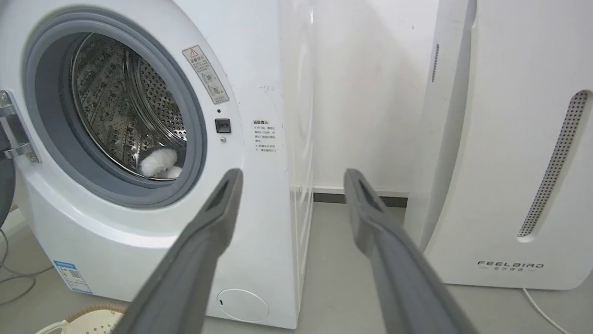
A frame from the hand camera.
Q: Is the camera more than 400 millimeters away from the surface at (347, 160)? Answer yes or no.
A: Yes
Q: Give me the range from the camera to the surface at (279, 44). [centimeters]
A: 29.9 centimeters or so.
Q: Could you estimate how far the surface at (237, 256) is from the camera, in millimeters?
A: I'd estimate 474 millimeters.
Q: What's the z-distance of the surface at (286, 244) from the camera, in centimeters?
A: It's roughly 44.3 centimeters from the lens.
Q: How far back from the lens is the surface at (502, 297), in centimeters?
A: It's 64.1 centimeters away.
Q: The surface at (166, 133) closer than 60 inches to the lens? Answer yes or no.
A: Yes
